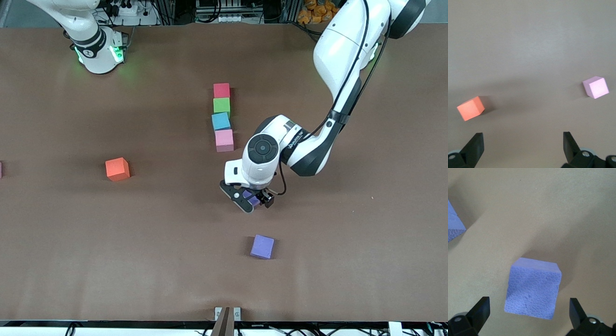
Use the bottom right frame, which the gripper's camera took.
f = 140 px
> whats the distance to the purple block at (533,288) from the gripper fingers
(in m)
0.024
